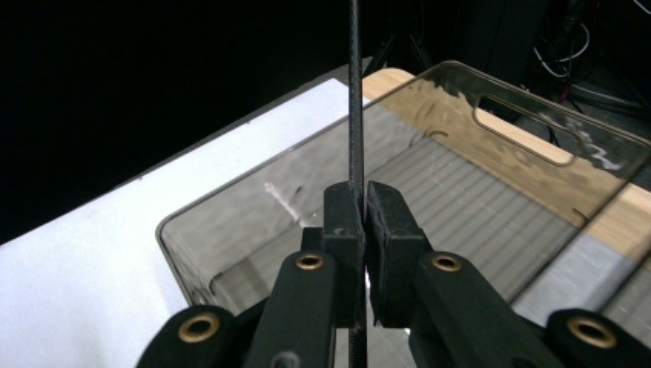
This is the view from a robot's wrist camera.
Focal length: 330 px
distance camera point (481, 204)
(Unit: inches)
10.6 inches
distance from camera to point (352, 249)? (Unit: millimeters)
75 millimeters
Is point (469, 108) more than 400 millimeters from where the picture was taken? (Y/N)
N
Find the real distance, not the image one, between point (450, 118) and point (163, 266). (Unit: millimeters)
282 millimeters
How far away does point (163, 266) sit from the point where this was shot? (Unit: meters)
0.265 meters
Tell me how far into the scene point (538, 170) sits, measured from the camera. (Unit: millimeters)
266 millimeters
